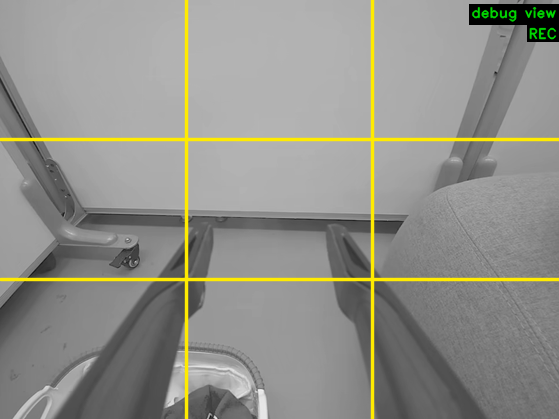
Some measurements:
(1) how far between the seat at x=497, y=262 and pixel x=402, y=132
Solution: 0.384 m.
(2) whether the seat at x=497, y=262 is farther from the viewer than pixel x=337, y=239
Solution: Yes.
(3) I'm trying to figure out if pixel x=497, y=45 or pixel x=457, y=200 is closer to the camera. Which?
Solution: Pixel x=457, y=200.
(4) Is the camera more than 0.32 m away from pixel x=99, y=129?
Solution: Yes.
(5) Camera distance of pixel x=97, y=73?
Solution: 0.549 m.
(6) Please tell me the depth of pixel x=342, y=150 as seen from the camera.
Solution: 0.625 m.
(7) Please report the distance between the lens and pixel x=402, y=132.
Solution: 0.591 m.
